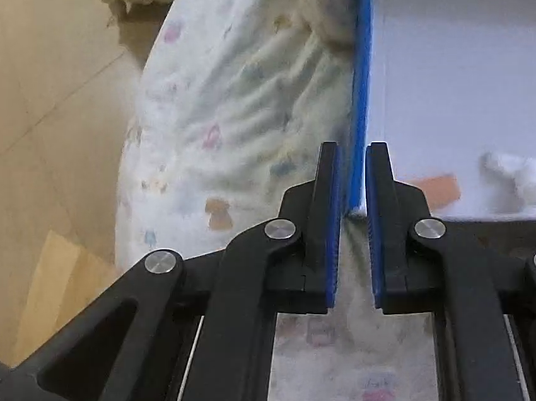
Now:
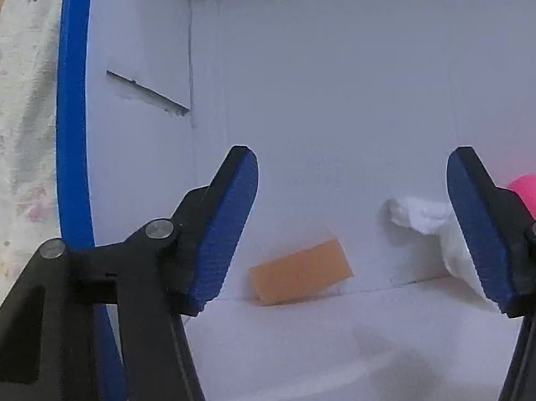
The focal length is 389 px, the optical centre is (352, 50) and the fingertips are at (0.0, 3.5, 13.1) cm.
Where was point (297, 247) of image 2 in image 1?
[426, 176]
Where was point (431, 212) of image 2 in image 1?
[511, 162]
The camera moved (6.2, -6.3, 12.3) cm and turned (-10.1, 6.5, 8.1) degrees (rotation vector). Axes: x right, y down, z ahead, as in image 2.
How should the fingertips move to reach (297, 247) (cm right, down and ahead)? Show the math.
Match in image 1: (426, 176)
Lens distortion: too large to triangulate
Depth by eye ≈ 18.3 cm
Right of the camera ≈ -2.9 cm
Down from the camera ≈ 10.2 cm
Offset = (right, down, depth) - fingertips = (-2.9, 10.2, 18.3) - (0.0, 3.5, 13.1) = (-2.9, 6.7, 5.2) cm
Between the fingers? no
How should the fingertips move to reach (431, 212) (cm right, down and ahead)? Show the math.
Match in image 1: (511, 162)
Lens distortion: large, but it has little effect on this depth
Corrected for the turn = (511, 162) rotated by (10.1, -6.5, -8.1) degrees = (466, 69)
Shift in y = 69 - 212 = -143 px
Pixels from centre = 69 - 50 = 19 px
Depth = (focal length * move down - pixels from centre * move ahead) / shift = (389 * (-6.3) - 19 * 12.3) / (-143) = (-2450.7 - 233.7) / (-143) = -2684.4 / (-143) = 18.8 cm
Right of the camera ≈ 4.1 cm
Down from the camera ≈ 8.4 cm
Offset = (right, down, depth) - fingertips = (4.1, 8.4, 18.8) - (0.0, 3.5, 13.1) = (4.1, 4.9, 5.7) cm
Between the fingers? no
